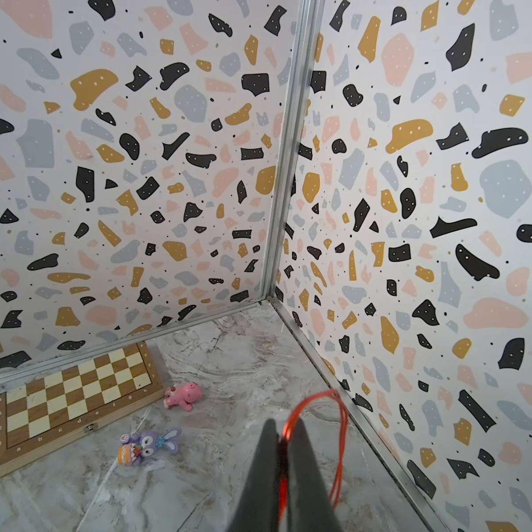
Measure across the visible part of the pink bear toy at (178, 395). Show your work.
Physical size ≈ 6.5 cm
Edge pixels: (165, 394), (200, 398)
Size in the image = √((200 - 165)² + (398 - 394)²) = 35 px
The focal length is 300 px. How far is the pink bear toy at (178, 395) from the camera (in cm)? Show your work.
Distance = focal length · physical size / size in the image = 300 · 6.5 / 35 = 55.7 cm
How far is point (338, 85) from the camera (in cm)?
53.1
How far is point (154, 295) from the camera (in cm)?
70.4
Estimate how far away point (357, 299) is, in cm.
59.0
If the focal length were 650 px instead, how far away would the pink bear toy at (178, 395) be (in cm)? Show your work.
Distance = focal length · physical size / size in the image = 650 · 6.5 / 35 = 120.7 cm
